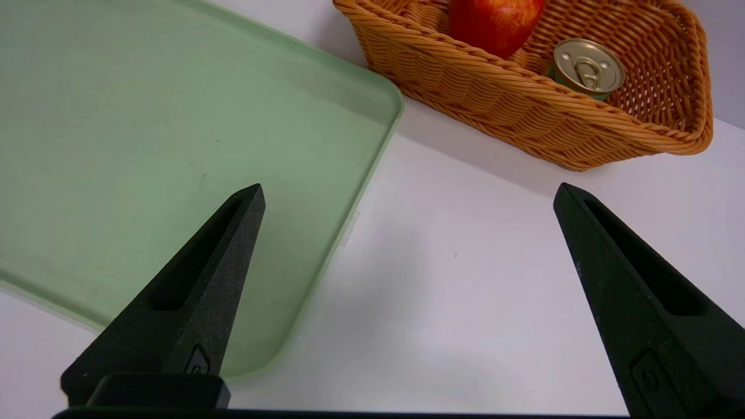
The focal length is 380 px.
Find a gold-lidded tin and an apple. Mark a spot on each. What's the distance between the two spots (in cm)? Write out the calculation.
Gold-lidded tin: at (585, 68), depth ≈ 33.6 cm
Apple: at (492, 24), depth ≈ 31.9 cm
Difference across the image ≈ 9.5 cm
Depth difference = 33.6 - 31.9 = 1.7 cm
Straight-line distance = sqrt(difference across the image^2 + depth difference^2) = sqrt(9.5^2 + 1.7^2) = 9.7 cm
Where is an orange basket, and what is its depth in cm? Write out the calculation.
Pixel: (580, 131)
Edge pixels: (397, 85), (710, 85)
Apparent size = 710 - 397 = 313 px
Actual size ≈ 24.4 cm
Depth = focal length * actual size / apparent size = 380 * 24.4 / 313 = 29.6 cm
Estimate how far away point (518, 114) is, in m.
0.303
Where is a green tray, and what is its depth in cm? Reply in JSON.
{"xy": [171, 105], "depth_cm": 29.5}
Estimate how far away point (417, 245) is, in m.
0.279
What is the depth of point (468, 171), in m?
0.320
